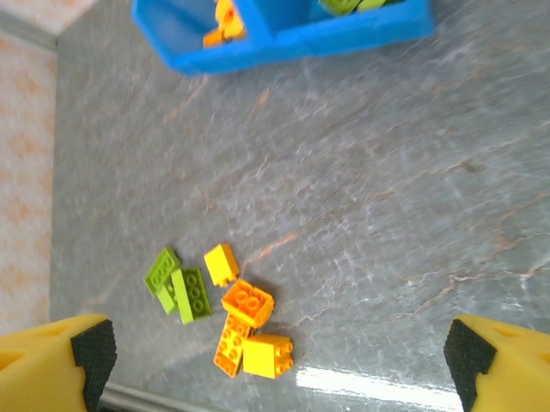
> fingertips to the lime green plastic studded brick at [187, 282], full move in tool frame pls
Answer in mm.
left by 111 mm, down by 195 mm, forward by 258 mm
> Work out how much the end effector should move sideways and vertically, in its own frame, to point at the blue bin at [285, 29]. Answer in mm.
right by 7 mm, up by 83 mm
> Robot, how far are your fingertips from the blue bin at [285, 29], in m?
0.317 m
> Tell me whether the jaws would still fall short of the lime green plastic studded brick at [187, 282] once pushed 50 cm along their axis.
no
